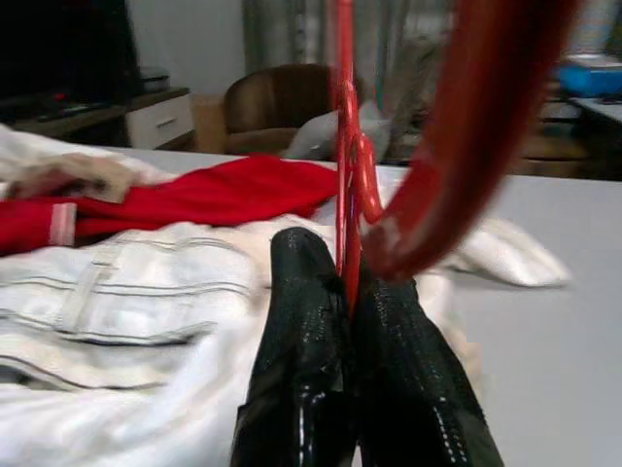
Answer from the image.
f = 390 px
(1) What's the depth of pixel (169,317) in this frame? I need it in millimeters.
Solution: 212 millimeters
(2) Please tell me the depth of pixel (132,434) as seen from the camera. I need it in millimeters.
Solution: 149 millimeters
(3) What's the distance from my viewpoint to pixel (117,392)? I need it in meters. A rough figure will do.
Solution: 0.19 meters
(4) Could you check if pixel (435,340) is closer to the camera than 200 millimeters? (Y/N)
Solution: Y
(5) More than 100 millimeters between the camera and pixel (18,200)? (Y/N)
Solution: Y
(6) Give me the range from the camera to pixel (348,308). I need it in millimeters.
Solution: 73 millimeters
